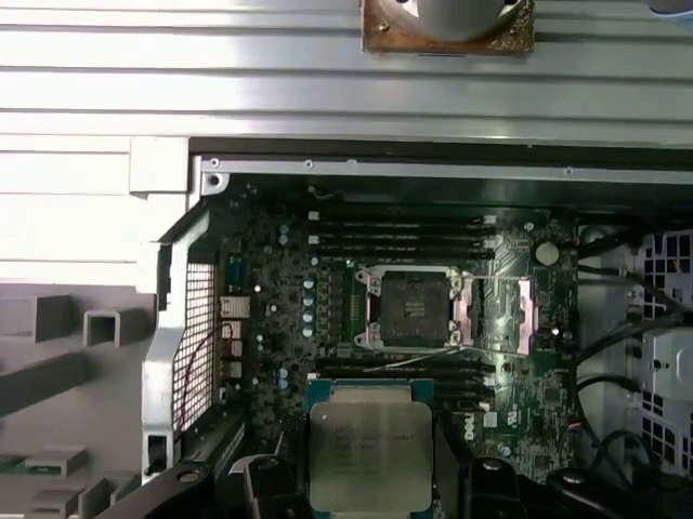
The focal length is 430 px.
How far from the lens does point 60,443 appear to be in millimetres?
386

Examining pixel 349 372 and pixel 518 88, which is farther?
pixel 518 88

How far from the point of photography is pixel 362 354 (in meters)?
0.37

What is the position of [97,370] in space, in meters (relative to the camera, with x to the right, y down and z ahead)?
(-0.224, 0.097, 0.388)

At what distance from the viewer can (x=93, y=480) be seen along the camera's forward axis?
0.38 metres

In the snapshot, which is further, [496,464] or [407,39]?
[407,39]

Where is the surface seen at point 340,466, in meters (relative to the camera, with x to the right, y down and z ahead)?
(-0.001, 0.070, 0.148)

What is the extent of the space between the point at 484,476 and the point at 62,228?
1.398 ft

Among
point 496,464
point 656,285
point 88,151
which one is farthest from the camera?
point 88,151

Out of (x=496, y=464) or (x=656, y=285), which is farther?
(x=656, y=285)

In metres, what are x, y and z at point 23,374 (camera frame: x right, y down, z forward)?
(-0.237, 0.082, 0.314)

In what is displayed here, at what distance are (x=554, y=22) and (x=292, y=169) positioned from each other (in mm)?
338

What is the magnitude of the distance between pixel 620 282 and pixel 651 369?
0.12 m

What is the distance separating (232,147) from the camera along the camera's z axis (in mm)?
225

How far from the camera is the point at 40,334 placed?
0.35 meters

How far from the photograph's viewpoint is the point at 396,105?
0.40 meters

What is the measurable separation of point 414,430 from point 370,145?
5.61 inches

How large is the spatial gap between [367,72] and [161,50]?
195 millimetres

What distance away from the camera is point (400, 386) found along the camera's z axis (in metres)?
0.16

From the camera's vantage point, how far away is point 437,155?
0.23 m

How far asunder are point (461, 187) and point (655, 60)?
28.4cm

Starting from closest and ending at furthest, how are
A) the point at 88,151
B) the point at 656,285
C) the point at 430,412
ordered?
the point at 430,412, the point at 656,285, the point at 88,151

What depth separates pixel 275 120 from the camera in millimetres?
399
